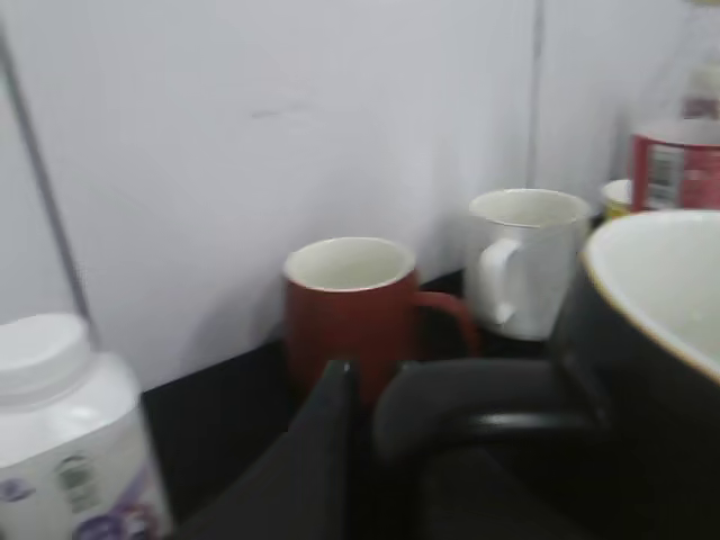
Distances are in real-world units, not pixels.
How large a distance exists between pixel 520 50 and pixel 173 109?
308mm

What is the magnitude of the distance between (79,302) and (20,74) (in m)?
0.13

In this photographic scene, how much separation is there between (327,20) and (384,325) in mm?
210

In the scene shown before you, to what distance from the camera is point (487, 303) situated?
38.5 cm

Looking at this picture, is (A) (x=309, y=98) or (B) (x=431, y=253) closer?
(A) (x=309, y=98)

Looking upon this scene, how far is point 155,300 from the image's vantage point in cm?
36.1

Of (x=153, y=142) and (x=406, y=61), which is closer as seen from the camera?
(x=153, y=142)

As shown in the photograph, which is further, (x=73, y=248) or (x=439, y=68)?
(x=439, y=68)

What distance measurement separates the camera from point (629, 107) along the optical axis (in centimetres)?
60.3

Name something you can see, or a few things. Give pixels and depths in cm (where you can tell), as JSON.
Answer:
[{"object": "white jar", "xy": [56, 432], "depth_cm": 19.9}, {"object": "cup", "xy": [657, 349]}]

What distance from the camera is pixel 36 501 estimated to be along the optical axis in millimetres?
196

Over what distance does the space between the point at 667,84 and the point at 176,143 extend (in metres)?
0.56

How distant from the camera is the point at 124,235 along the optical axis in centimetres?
34.1

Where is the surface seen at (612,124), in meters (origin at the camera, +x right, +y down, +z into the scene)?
(0.269, -0.136, 0.595)

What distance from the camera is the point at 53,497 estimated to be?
0.652ft

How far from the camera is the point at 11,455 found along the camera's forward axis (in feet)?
0.63

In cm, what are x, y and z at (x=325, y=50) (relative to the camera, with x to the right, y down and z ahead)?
(-2.4, -13.8, 38.2)

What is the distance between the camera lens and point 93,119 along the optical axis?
12.38 inches
